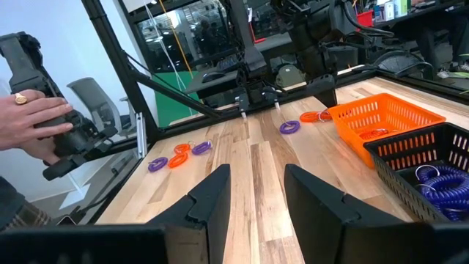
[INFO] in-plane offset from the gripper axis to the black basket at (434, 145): right 0.249 m, then down 0.070 m
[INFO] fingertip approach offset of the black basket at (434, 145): 0.191 m
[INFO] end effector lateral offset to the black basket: right 0.249 m
